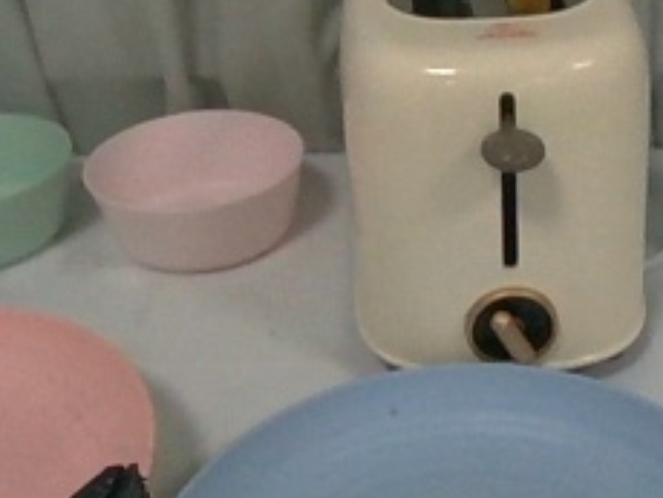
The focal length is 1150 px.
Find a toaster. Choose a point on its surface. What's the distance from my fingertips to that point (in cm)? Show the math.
Where the fingertips would meet: at (564, 473), depth: about 10.0 cm
Toaster: at (494, 122), depth: about 45.1 cm
Ahead = object depth - fingertip depth = 45.1 - 10.0 = 35.1 cm
Right of the fingertips: about 0.0 cm
Down from the fingertips: about -5.9 cm
Total distance = sqrt(ahead^2 + right^2 + down^2) = sqrt(35.1^2 + 0.0^2 + (-5.9)^2) = 35.6 cm
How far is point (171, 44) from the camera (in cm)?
66.6
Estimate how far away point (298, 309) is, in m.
0.58
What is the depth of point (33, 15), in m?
0.67
